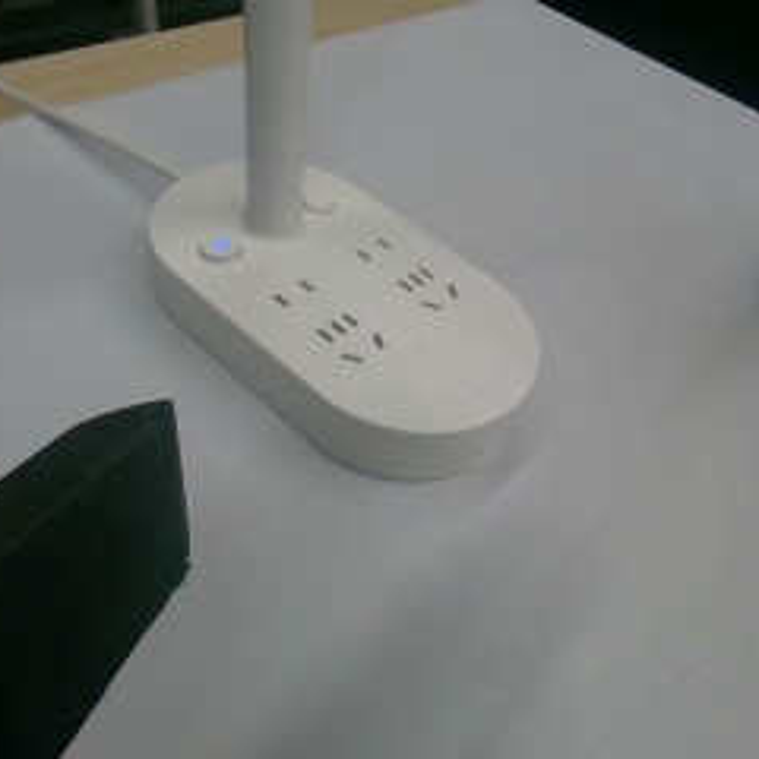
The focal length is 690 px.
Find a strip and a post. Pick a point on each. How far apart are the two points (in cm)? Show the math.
Strip: pixel (343, 324), depth ≈ 25.8 cm
Post: pixel (276, 112), depth ≈ 24.3 cm
Difference across the image ≈ 7.7 cm
Depth difference = 25.8 - 24.3 = 1.5 cm
Straight-line distance = sqrt(difference across the image^2 + depth difference^2) = sqrt(7.7^2 + 1.5^2) = 7.8 cm
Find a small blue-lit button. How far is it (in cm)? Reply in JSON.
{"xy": [219, 248], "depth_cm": 26.8}
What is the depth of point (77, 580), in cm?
6.6
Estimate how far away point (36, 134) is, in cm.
34.7
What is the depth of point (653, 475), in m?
0.278
